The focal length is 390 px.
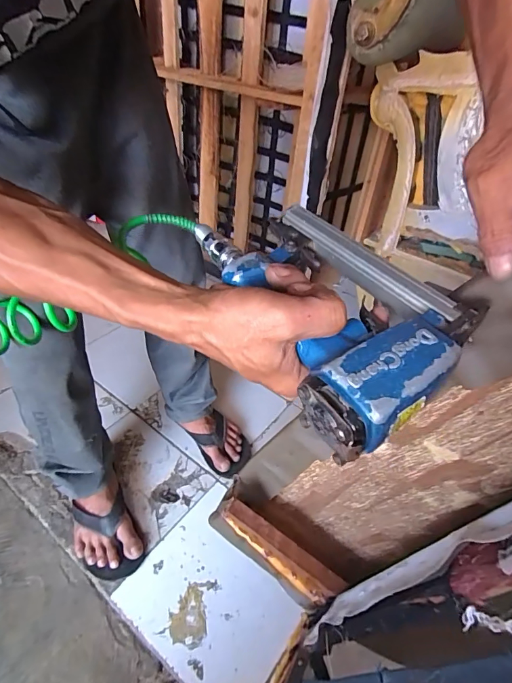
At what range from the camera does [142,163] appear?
0.547 metres

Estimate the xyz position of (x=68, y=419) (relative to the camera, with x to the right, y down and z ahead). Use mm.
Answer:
(-266, 110, 558)

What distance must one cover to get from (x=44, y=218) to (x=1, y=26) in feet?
0.375

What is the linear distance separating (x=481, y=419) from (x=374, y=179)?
1.269 m

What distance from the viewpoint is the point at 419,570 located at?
15.58 inches

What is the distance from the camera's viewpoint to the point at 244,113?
48.96 inches

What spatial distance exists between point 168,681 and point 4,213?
73.9 centimetres

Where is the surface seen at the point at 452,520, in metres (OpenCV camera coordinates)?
(0.234, 0.213, 0.471)

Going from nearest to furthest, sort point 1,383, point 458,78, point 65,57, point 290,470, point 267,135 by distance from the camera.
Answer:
1. point 65,57
2. point 290,470
3. point 458,78
4. point 1,383
5. point 267,135

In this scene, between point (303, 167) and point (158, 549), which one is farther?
point (303, 167)

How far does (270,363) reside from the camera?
0.254 meters

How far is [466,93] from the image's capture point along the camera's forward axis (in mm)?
736

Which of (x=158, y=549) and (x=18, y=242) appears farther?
(x=158, y=549)

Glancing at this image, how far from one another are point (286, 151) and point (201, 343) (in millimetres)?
1287

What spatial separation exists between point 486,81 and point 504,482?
13.85 inches

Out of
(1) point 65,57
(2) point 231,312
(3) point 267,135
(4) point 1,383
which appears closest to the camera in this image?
(2) point 231,312

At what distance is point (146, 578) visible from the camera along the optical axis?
28.84 inches

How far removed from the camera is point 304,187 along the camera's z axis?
3.574ft

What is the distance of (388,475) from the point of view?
48.3cm

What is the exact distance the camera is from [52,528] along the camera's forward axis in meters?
0.796

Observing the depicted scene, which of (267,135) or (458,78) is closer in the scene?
(458,78)

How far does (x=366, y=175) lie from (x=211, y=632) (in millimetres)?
1457

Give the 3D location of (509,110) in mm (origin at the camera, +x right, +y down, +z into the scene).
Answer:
(166, -151, 258)
